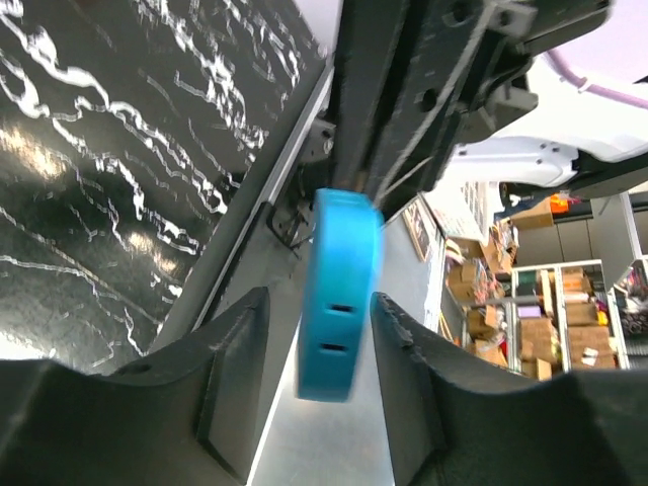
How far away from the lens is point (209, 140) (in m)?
0.417

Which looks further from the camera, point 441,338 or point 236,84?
point 236,84

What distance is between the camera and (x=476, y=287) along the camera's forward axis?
3607 mm

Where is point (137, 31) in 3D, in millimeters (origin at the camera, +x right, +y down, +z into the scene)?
(-174, -198, 360)

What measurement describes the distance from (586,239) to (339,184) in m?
4.676

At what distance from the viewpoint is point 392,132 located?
16.5cm

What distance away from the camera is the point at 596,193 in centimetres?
44.4

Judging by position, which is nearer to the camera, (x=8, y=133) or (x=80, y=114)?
(x=8, y=133)

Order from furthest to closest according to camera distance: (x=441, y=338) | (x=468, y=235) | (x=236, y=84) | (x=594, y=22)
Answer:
(x=468, y=235) → (x=236, y=84) → (x=594, y=22) → (x=441, y=338)

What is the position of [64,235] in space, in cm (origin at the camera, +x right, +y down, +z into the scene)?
(-19.1, -0.8, 28.6)

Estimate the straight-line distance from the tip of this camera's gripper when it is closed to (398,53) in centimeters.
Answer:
10.6

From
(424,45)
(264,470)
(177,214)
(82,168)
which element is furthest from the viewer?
(264,470)

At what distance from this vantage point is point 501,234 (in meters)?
4.026

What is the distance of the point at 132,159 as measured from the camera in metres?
0.340

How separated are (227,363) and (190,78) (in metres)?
0.400

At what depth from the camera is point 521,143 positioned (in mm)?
432

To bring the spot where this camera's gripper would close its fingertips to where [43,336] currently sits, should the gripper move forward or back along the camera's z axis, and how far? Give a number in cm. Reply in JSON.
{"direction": "forward", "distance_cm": 11.7}

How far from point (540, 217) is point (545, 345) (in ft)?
4.868

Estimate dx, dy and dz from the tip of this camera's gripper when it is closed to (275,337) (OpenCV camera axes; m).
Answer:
(-0.055, 0.085, 0.304)

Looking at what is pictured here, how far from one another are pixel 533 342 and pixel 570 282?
75.7 cm

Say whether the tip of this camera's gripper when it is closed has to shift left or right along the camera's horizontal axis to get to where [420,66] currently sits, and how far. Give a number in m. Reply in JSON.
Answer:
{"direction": "right", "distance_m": 0.040}

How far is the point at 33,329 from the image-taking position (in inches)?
10.33

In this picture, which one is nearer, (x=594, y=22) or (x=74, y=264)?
(x=594, y=22)

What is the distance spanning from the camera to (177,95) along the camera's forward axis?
1.280 feet

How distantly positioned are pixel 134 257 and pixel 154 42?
21.1 cm

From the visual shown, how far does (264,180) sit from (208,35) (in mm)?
172

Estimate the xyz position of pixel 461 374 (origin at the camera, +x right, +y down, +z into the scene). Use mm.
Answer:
(25, 23, 71)
